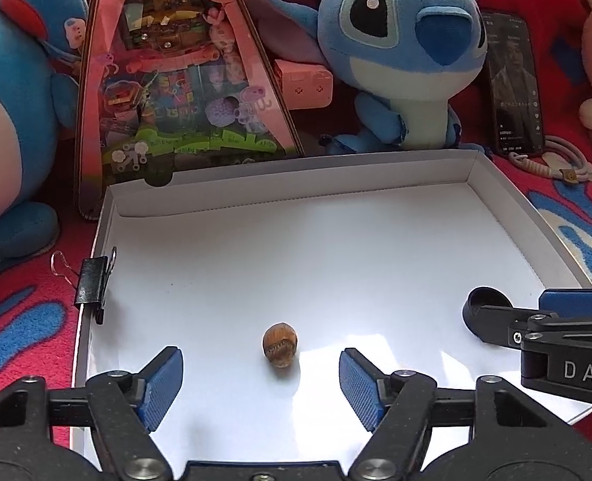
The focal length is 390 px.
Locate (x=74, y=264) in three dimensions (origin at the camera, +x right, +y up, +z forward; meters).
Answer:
(-0.151, -0.015, 0.239)

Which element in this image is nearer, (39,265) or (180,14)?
(180,14)

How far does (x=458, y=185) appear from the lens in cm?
32.1

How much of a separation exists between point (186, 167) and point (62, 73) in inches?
4.64

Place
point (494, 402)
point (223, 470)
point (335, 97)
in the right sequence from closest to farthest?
point (223, 470) < point (494, 402) < point (335, 97)

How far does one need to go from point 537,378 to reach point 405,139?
0.214 m

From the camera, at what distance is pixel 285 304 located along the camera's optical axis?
22.4cm

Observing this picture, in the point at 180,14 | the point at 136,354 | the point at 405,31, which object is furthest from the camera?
the point at 405,31

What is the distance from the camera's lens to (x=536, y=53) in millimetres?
370

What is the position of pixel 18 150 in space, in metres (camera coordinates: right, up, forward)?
(-0.175, 0.061, 0.202)

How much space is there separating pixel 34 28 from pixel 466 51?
0.304 m

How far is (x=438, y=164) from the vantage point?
30.7 centimetres

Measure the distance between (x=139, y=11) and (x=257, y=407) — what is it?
0.778 feet

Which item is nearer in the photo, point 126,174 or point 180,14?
point 180,14

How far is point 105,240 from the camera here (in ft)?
0.746

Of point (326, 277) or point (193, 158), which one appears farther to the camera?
point (193, 158)

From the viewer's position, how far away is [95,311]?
188mm

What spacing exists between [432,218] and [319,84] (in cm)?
13.2

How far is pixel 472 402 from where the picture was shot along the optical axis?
0.087 metres

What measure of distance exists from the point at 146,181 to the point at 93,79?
83mm

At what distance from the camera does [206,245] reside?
0.255 metres

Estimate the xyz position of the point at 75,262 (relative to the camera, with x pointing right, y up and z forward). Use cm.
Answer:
(-15.1, -1.4, 24.0)

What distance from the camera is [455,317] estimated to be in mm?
225
